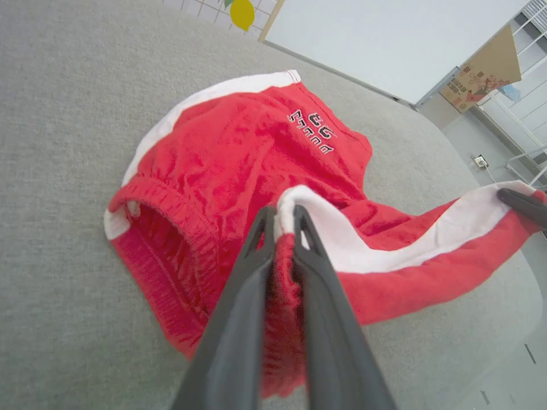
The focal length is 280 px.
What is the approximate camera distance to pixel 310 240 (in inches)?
3.73

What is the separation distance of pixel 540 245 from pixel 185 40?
6.867ft

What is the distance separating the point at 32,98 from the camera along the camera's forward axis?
168 millimetres

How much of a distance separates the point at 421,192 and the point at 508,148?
337.8cm

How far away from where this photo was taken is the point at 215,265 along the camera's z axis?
15.3 centimetres

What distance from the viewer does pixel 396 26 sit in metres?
1.139

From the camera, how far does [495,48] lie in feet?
7.240

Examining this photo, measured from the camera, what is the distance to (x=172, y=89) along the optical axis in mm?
234

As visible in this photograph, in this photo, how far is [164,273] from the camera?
15.8 cm

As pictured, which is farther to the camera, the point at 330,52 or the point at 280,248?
the point at 330,52

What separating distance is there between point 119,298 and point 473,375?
0.332m

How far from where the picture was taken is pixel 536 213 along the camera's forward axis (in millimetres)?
208

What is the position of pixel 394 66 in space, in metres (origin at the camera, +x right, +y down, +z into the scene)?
(0.593, -0.683, 1.332)

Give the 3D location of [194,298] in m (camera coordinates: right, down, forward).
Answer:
(-0.044, 0.052, 0.155)

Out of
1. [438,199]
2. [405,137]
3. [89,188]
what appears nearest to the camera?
[89,188]

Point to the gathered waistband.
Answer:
[159, 210]

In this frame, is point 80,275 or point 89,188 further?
point 89,188

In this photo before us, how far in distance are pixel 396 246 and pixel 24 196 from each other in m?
0.233
